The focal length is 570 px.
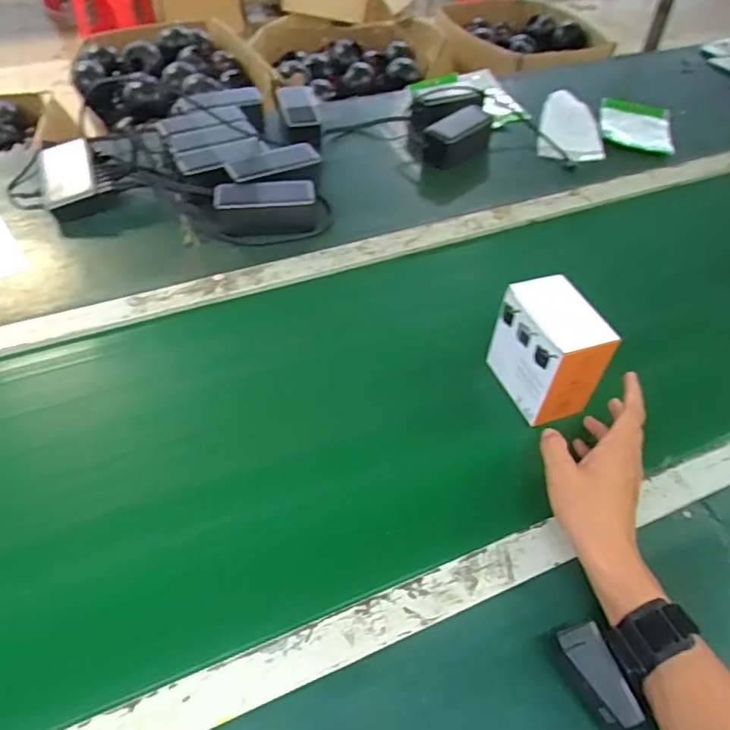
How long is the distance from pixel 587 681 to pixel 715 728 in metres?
0.08

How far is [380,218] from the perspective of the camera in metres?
0.81

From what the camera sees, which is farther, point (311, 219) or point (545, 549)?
point (311, 219)

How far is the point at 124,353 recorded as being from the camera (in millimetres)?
666

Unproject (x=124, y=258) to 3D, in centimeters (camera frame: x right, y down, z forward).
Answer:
(-31.4, -13.9, 74.0)

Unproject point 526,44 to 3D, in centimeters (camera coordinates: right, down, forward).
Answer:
(56.1, -111.5, 196.9)

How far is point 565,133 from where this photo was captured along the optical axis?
0.97 m

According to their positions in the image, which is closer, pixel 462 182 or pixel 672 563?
pixel 672 563

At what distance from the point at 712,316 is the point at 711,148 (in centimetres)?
28.5

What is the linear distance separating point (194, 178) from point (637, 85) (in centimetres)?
94.9

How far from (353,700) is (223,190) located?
0.61 metres

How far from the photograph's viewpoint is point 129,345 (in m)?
0.67

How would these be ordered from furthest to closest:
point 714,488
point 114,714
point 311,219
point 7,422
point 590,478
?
point 311,219 → point 7,422 → point 714,488 → point 590,478 → point 114,714

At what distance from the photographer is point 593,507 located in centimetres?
46.1

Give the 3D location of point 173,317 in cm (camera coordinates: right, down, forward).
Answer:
(-23.1, -5.7, 68.2)

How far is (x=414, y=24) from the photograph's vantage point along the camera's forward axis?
200.0cm

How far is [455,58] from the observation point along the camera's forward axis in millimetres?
1906

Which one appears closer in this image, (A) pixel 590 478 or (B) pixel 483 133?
(A) pixel 590 478

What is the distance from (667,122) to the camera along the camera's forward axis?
1.02 metres

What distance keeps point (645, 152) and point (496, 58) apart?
1165 mm

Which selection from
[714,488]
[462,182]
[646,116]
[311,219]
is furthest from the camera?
[646,116]

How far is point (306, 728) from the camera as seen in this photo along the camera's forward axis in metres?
0.40

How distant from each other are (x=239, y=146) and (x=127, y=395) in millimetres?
412
